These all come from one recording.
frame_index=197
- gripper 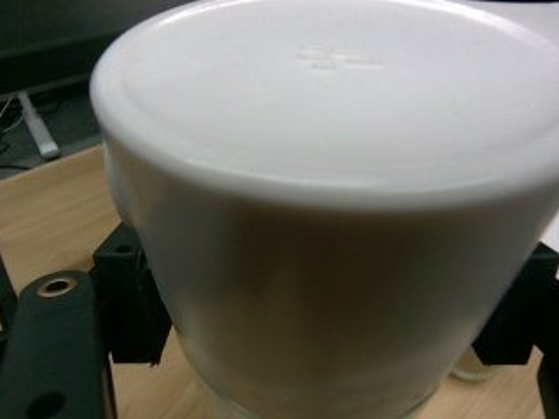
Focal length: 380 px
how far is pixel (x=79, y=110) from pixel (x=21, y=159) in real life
About 0.439 metres.
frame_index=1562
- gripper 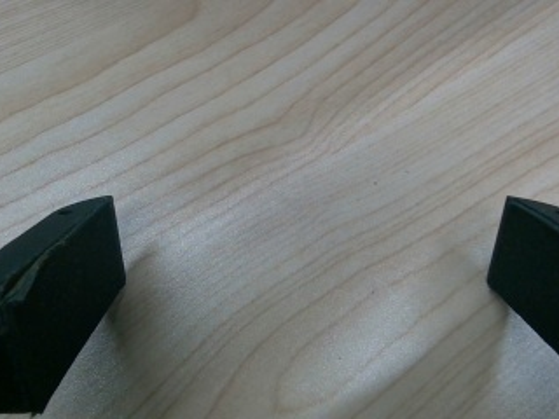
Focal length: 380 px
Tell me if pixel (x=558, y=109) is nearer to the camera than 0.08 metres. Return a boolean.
False
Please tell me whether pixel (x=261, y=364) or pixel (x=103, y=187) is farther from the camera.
Pixel (x=103, y=187).
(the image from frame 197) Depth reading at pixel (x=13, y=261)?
About 0.319 metres.
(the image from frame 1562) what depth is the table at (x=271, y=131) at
About 0.154 metres.
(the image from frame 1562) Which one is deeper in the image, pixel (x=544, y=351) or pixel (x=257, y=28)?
Pixel (x=257, y=28).
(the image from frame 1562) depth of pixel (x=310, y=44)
About 0.172 metres.
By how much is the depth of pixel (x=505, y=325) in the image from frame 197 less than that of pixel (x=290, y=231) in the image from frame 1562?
0.058 metres.
